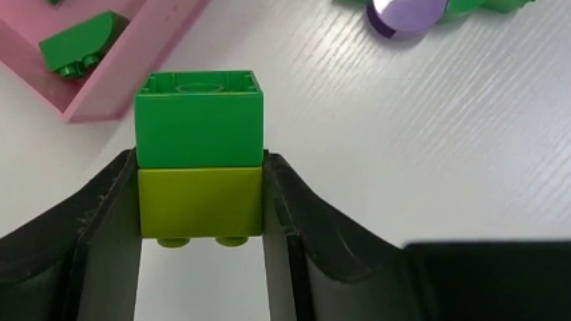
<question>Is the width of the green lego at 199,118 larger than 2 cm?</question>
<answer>yep</answer>
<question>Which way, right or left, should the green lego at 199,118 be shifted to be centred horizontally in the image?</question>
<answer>right</answer>
